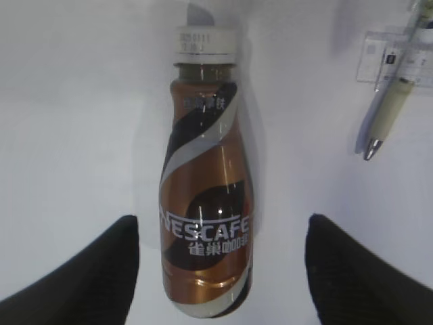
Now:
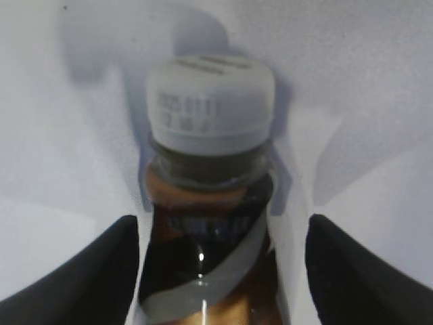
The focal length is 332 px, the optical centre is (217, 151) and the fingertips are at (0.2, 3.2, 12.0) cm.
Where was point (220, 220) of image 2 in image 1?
[210, 98]
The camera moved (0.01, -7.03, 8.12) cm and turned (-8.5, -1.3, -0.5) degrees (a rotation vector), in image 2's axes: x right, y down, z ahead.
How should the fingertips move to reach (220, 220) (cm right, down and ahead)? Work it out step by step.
Match in image 1: (210, 98)
Lens distortion: small
Corrected for the turn = (210, 98) rotated by (8.5, 1.3, 0.5) degrees = (218, 46)
Parallax in y = 46 − 220 = -174 px
Pixels from centre = 46 − 151 = -105 px
Depth = (focal length × move down − pixels from centre × move ahead) / parallax = (332 × (-7.03) − (-105) × 8.12) / (-174) = (-2333.96 − (-852.6)) / (-174) = -1481.36 / (-174) = 8.5 cm
Right of the camera = (x − centre x) × depth / focal length = (220 − 217) × 8.5 / 332 = 0.1 cm
Down from the camera = (y − centre y) × depth / focal length = (220 − 151) × 8.5 / 332 = 1.8 cm
From the fingertips = (right, down, depth) − fingertips = (0.1, 1.8, 8.5) − (0.2, 3.2, 12.0) = (-0.1, -1.4, -3.5) cm
Between the fingers? no
